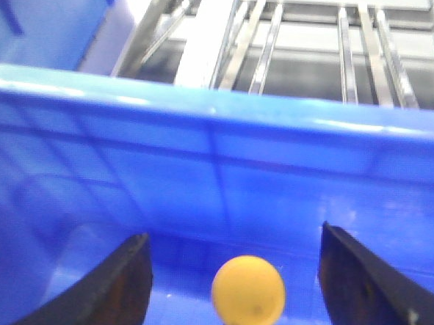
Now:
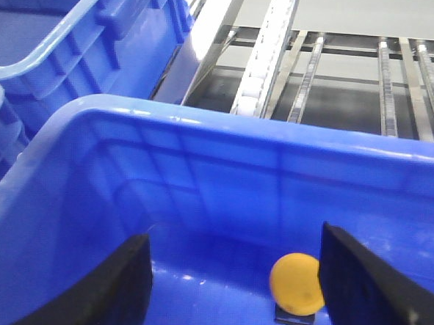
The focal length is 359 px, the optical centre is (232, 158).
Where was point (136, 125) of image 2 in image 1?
[13, 103]
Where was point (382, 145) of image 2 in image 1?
[342, 116]
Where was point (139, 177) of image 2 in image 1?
[44, 171]
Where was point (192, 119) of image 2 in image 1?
[87, 92]
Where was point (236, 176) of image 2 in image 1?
[163, 165]
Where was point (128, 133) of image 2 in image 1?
[8, 114]
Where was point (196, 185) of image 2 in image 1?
[117, 178]
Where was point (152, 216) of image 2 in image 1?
[76, 216]
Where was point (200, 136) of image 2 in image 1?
[103, 115]
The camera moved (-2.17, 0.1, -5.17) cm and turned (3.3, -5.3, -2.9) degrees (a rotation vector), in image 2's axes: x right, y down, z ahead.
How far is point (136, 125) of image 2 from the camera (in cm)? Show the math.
In image 1: (13, 103)
Lens distortion: small
Without the rotation = (13, 103) rotated by (-3.3, 5.3, 2.9) degrees = (60, 117)
Parallax in x = 60 - 136 = -76 px
Pixels from centre = 60 - 232 = -172 px
Depth = (focal length × move right - pixels from centre × move ahead) / parallax = (359 × (-2.17) - (-172) × (-5.17)) / (-76) = (-779.03 - 889.24) / (-76) = -1668.27 / (-76) = 22.0 cm
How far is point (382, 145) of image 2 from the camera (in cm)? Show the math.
In image 1: (342, 116)
Lens distortion: small
Without the rotation = (342, 116) rotated by (-3.3, 5.3, 2.9) degrees = (380, 142)
Parallax in y = 142 - 145 = -3 px, too small to triangulate
Estimated depth ≈ 18.7 cm
